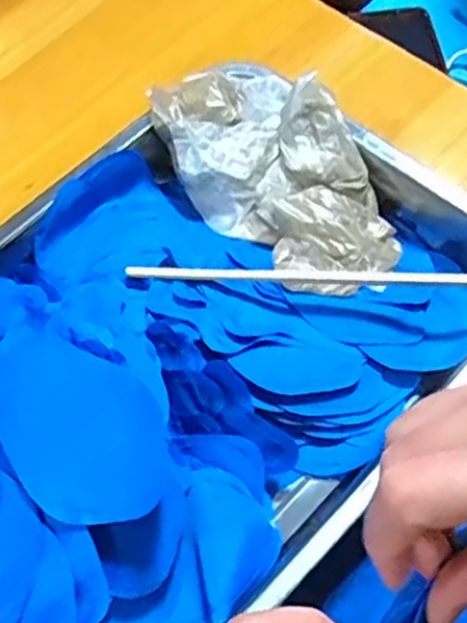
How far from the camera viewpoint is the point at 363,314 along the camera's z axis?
16.02 inches

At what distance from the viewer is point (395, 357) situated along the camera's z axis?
1.292 feet

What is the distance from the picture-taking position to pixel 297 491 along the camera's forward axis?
0.375 meters

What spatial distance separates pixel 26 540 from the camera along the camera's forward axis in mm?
327

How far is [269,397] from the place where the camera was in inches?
14.96

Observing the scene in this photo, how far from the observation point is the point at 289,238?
428mm

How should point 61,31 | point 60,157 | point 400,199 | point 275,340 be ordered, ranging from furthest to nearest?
point 61,31
point 60,157
point 400,199
point 275,340

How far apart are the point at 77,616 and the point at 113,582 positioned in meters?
0.021

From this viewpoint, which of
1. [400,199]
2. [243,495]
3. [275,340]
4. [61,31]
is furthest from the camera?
[61,31]

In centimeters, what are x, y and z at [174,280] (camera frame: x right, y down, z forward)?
(-3.3, -1.7, 40.7)

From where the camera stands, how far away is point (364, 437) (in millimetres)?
385

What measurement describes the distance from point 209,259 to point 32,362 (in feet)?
0.406

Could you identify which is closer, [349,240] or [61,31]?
[349,240]

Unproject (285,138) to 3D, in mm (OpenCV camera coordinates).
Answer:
(33, -109, 454)

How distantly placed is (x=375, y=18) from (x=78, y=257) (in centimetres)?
46.1

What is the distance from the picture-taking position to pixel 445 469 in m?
0.193

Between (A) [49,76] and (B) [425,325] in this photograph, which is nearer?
(B) [425,325]

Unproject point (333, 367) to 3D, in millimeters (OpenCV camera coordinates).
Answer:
(55, 31, 392)

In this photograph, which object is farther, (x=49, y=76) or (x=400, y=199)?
(x=49, y=76)

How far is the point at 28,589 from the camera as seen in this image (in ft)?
1.031

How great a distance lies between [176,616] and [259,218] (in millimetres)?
232

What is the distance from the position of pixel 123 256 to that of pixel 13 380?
11.1cm

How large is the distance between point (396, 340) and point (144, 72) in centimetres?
32.5
